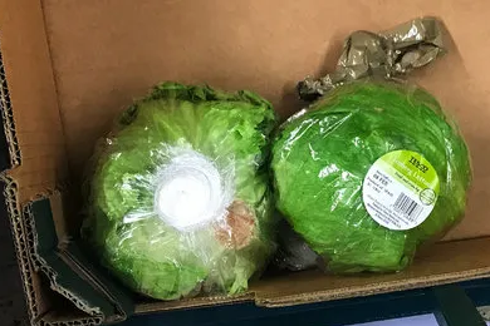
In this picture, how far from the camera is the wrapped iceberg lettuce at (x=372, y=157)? 82.5 cm
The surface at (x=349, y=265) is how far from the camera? 86.9 cm
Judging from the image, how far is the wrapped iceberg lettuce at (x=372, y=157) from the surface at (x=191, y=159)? 12.8 cm
